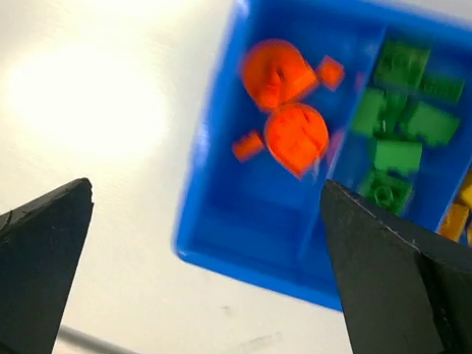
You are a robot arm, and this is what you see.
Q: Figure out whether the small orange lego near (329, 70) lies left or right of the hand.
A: right
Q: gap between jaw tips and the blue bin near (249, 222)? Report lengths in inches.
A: 7.9 in
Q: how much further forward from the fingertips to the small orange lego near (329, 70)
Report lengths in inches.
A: 6.0 in
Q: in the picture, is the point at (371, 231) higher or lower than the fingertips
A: lower
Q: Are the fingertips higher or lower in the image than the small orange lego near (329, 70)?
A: lower
